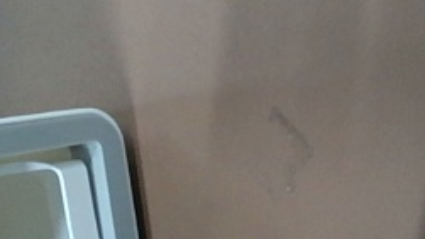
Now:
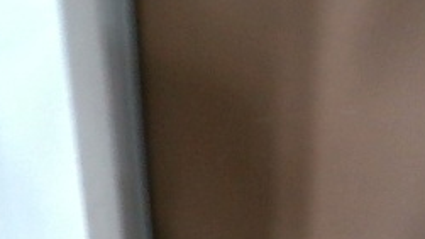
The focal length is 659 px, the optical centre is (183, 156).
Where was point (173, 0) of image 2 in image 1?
[203, 235]
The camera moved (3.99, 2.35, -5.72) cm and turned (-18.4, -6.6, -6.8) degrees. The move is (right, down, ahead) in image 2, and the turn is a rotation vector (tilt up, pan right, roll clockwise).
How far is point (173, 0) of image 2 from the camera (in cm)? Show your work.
Match in image 1: (203, 235)
Lens distortion: small
With the camera's turn undone = (203, 235) rotated by (18.4, 6.6, 6.8) degrees = (284, 28)
Disparity in x = 284 - 173 = 111 px
Pixels from centre = 284 - 183 = 101 px
Depth = (focal length * move right - pixels from centre * move ahead) / disparity = (659 * 3.99 - 101 * (-5.72)) / 111 = (2629.41 - (-577.72)) / 111 = 3207.13 / 111 = 28.9 cm
